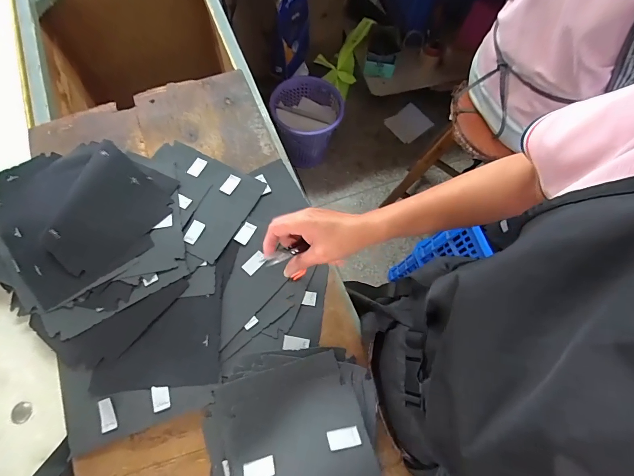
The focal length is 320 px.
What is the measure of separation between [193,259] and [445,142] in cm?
82.1

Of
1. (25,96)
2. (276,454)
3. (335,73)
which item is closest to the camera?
(276,454)

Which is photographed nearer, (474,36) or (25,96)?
(25,96)

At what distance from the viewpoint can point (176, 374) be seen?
416mm

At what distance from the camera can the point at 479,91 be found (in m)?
0.80

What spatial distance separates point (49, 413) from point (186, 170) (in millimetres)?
395

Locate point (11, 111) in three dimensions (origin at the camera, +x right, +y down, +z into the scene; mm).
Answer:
(-574, -237, 579)

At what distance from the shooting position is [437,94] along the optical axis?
1.46m

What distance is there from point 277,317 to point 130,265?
0.743 feet

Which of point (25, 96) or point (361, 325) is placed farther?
point (25, 96)

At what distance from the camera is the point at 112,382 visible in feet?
1.34

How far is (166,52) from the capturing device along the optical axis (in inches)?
40.10

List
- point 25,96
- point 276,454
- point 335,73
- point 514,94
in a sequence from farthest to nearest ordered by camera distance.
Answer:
point 335,73 > point 514,94 > point 25,96 > point 276,454

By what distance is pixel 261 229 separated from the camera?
1.688ft

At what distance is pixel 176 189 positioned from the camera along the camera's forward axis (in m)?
0.52

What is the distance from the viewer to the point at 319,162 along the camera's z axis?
4.912ft

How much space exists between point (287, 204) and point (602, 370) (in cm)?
44.4

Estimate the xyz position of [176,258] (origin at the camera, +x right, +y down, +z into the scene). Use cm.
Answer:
(-20.9, 3.0, 46.8)

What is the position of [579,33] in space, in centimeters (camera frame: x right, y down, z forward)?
(43.6, -34.2, 56.3)

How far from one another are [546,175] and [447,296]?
157 mm

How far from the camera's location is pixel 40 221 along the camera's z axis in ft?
1.48

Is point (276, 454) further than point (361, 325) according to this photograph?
No

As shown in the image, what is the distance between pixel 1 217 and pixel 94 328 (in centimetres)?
22.9
